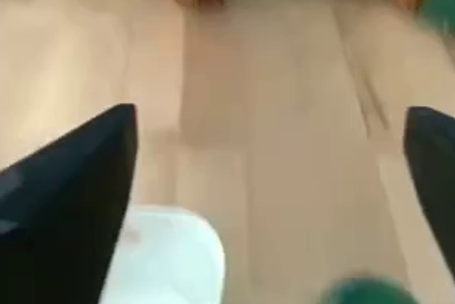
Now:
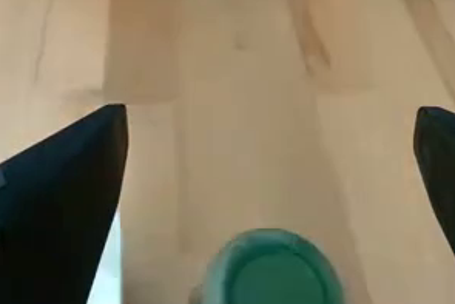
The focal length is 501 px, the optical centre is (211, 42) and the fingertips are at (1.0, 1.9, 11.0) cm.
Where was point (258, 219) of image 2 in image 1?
[325, 269]
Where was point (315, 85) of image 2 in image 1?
[374, 145]
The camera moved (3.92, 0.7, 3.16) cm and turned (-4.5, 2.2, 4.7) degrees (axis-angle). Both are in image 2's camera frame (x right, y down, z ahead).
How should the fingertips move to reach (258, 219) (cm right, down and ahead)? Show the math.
Same point in image 1: (325, 269)
Lens distortion: small
Without the rotation = (325, 269) rotated by (4.5, -2.2, -4.7) degrees = (318, 213)
Shift in x = 318 - 258 = 60 px
Pixels from centre = 318 - 211 = 107 px
Depth = (focal length × move right - pixels from centre × move ahead) / shift = (501 × 3.92 - 107 × 3.16) / 60 = (1963.92 - 338.12) / 60 = 1625.8 / 60 = 27.1 cm
Right of the camera = (x - centre x) × depth / focal length = (258 - 211) × 27.1 / 501 = 2.5 cm
Down from the camera = (y - centre y) × depth / focal length = (219 - 42) × 27.1 / 501 = 9.6 cm
From the fingertips = (right, down, depth) - fingertips = (2.5, 9.6, 27.1) - (1.0, 1.9, 11.0) = (1.5, 7.7, 16.1) cm
Between the fingers? no
